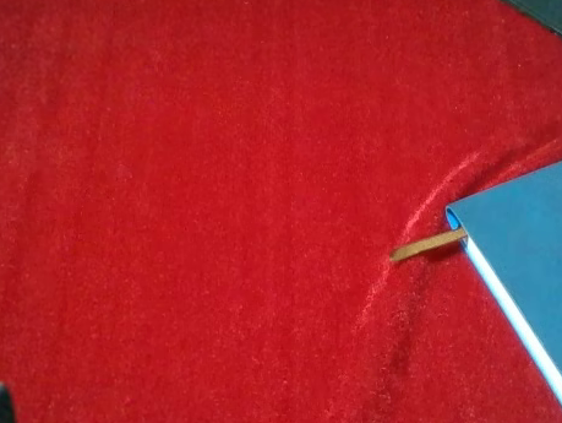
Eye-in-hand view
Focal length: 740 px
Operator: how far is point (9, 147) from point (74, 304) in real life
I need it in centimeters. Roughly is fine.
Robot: ~12cm
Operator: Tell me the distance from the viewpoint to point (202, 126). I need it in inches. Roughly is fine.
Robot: ~18in
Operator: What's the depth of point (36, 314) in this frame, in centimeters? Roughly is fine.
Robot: ~37cm
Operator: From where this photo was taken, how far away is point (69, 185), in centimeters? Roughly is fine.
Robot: ~42cm
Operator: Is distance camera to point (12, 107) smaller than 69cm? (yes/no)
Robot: yes
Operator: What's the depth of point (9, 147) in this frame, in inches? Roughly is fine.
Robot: ~17in
